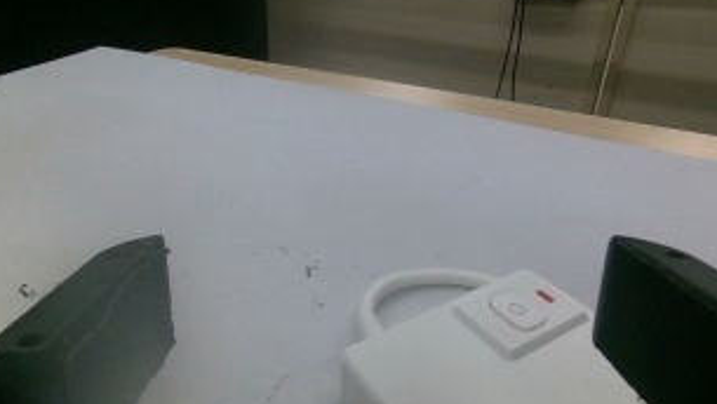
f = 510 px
Is the distance from the camera to the point at 398,62 smaller than the distance from the camera to the point at 711,196? Format: JSON Answer: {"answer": false}
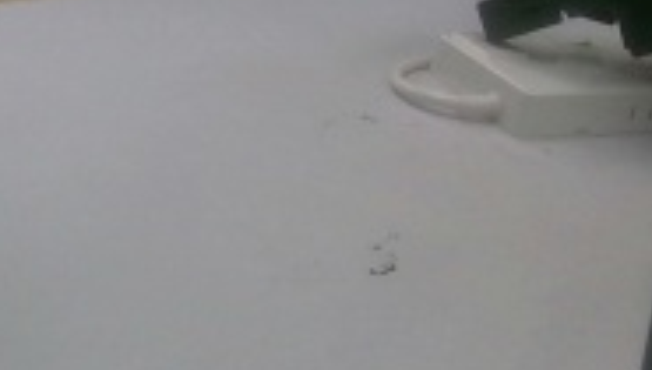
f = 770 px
Is the distance from the camera to the point at 8,37 smaller than the distance from the camera to the point at 646,269? Format: JSON Answer: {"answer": false}
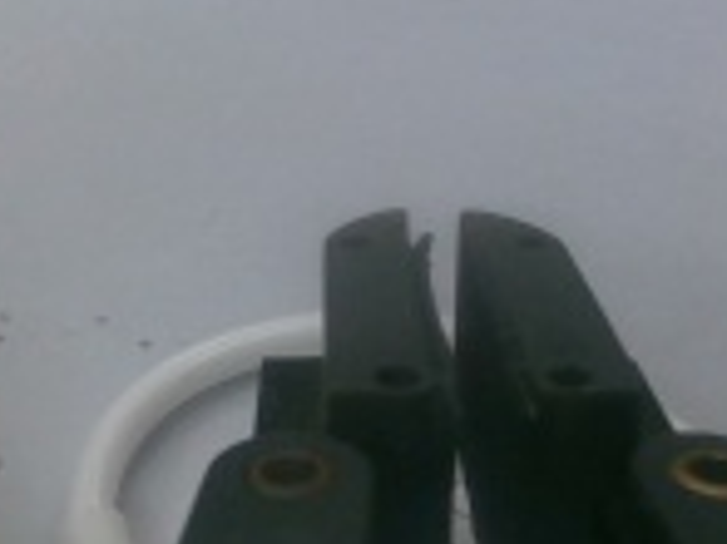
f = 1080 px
Is the distance from the camera to the point at 195,417 smaller than the distance from the camera to the point at 403,37? Format: JSON Answer: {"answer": true}
